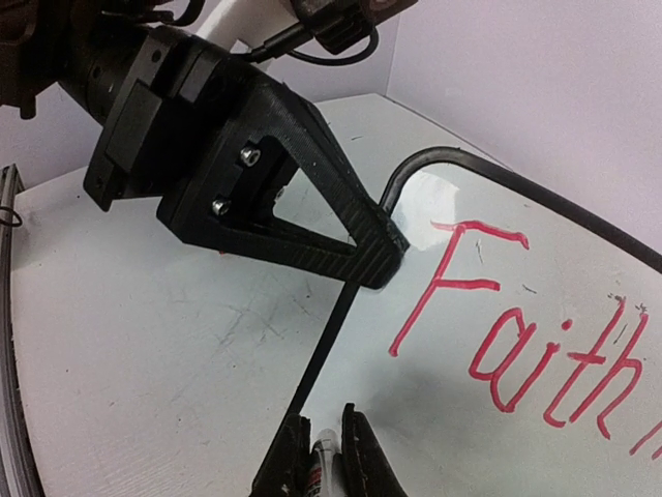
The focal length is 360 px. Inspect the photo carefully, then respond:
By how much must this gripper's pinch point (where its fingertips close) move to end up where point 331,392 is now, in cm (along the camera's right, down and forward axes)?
(0.1, 0.7, 4.4)

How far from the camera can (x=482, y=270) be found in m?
0.110

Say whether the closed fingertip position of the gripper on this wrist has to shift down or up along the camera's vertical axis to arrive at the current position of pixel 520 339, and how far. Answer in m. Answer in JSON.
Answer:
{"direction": "up", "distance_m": 0.021}

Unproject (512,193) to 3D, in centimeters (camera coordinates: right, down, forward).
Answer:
(6.1, -1.8, 10.3)

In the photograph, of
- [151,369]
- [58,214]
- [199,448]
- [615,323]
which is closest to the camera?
[615,323]

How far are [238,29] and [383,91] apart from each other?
683 millimetres

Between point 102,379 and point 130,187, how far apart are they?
0.209 metres

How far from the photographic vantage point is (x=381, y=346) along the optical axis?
5.01 inches

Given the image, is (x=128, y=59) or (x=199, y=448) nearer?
(x=128, y=59)

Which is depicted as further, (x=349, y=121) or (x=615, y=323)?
(x=349, y=121)

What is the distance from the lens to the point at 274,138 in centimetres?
11.4

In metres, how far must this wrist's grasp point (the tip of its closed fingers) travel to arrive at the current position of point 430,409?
0.048

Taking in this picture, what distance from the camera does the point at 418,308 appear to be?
4.73 inches

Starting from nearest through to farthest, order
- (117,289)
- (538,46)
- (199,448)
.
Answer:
(199,448) → (117,289) → (538,46)

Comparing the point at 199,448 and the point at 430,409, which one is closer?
the point at 430,409

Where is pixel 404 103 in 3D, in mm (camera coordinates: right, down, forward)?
(174, -310, 700)

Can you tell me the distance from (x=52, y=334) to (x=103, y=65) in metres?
0.255

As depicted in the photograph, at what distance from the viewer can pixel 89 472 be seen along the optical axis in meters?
0.183

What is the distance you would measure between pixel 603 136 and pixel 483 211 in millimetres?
499

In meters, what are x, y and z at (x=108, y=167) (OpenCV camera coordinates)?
(-0.070, -0.027, 0.101)

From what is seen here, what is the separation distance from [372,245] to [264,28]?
90 millimetres

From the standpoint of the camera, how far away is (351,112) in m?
0.617

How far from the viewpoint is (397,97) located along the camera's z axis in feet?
2.320

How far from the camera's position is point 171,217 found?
0.123m

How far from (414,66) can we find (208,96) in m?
0.668

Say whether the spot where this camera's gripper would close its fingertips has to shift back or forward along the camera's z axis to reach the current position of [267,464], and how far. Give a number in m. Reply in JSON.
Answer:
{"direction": "back", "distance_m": 0.026}

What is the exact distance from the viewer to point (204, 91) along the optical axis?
0.096 meters
